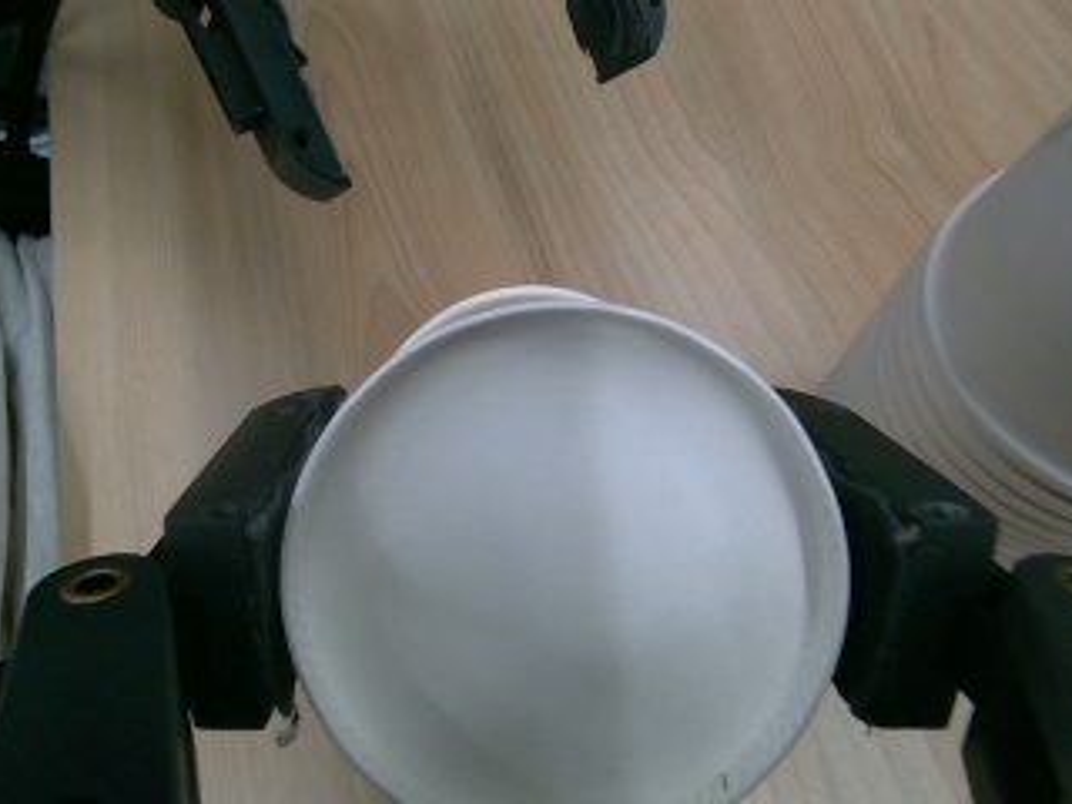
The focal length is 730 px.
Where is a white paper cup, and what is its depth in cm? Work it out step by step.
Pixel: (567, 577)
Edges: (286, 549), (842, 549)
Size in the image = 842 − 286 = 556 px
Actual size ≈ 5.6 cm
Depth = focal length × actual size ÷ size in the image = 730 × 5.6 ÷ 556 = 7.4 cm
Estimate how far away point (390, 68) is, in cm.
29.8
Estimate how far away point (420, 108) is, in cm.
28.8
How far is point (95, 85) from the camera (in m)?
0.318
